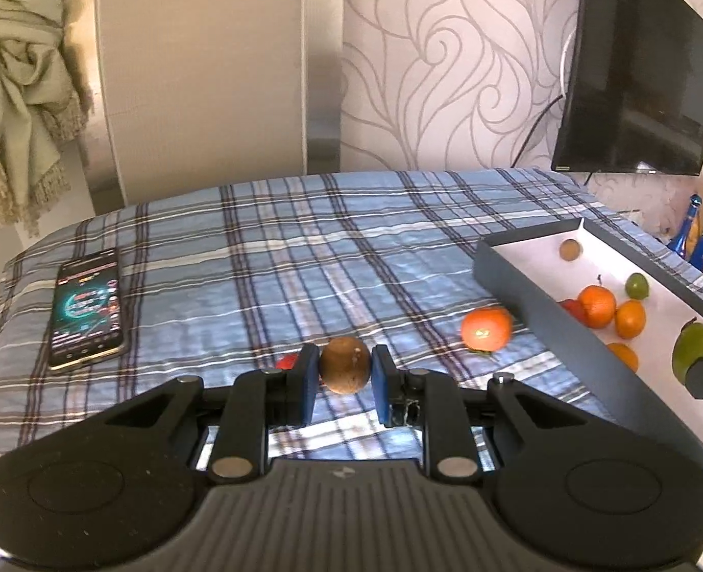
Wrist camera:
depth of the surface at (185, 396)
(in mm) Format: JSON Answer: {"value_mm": 84}
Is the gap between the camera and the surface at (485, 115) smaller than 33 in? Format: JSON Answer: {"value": true}
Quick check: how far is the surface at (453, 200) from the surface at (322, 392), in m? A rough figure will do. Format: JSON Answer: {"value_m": 0.35}
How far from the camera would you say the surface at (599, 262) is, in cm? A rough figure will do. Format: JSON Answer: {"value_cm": 37}
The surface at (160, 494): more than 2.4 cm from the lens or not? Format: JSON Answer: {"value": true}
